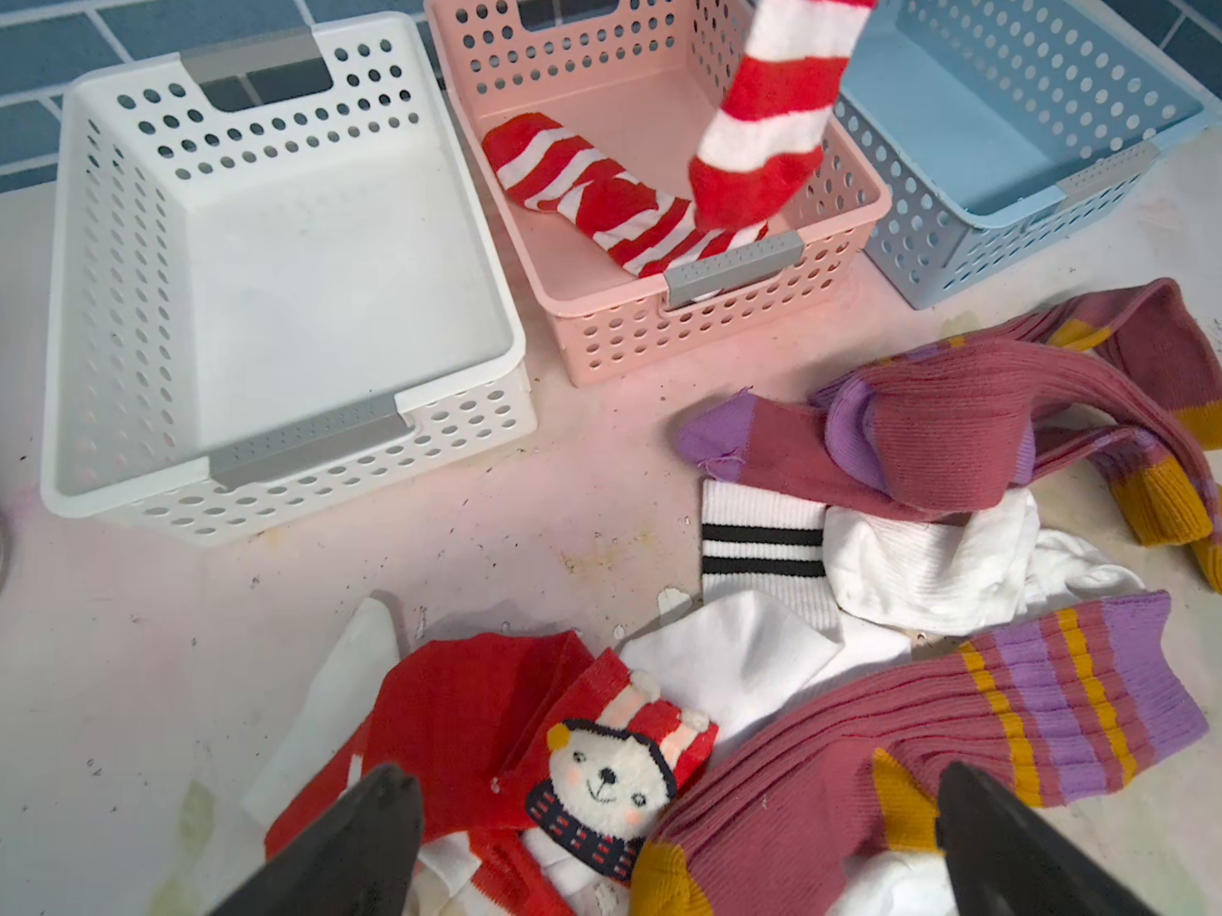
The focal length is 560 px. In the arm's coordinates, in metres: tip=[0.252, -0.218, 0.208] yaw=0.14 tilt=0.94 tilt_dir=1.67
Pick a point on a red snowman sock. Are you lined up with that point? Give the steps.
Red snowman sock: pixel (601, 773)
Going straight down, the gripper lands at: (657, 763)
Error right in the picture ≈ -0.025 m
Error up in the picture ≈ -0.004 m
Picture right, in the arm's axes = (cos(yaw), sin(yaw)) = (cos(0.14), sin(0.14)) = (0.990, 0.140)
Picture up, in the arm's axes = (-sin(yaw), cos(yaw)) = (-0.140, 0.990)
Move = error right · picture right + error up · picture up = -0.025 · (0.990, 0.140) + (-0.004) · (-0.140, 0.990) = (-0.024, -0.007) m
Goal = tip + move = (0.252, -0.218) + (-0.024, -0.007) = (0.228, -0.225) m
Length of the move = √((-0.024)² + (-0.007)²) = 0.025 m
Lined up (within 0.02 m)? 0.025 ≥ 0.02, so no
